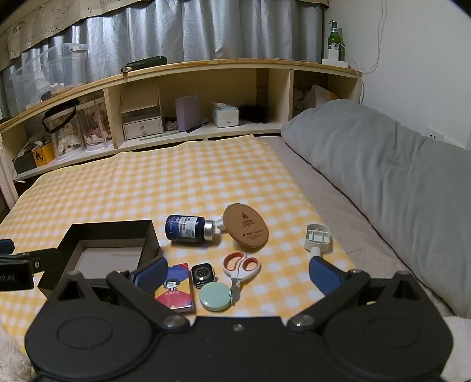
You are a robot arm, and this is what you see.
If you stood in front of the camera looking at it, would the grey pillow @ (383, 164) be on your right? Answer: no
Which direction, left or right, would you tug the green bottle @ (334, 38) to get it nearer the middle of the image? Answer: left
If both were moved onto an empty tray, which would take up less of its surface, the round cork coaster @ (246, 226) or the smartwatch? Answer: the smartwatch
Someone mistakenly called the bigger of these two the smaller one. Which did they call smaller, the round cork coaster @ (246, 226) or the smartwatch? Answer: the round cork coaster
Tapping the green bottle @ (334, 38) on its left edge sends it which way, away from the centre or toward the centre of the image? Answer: away from the centre
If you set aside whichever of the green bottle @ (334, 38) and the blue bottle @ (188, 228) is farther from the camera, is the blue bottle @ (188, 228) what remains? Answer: yes
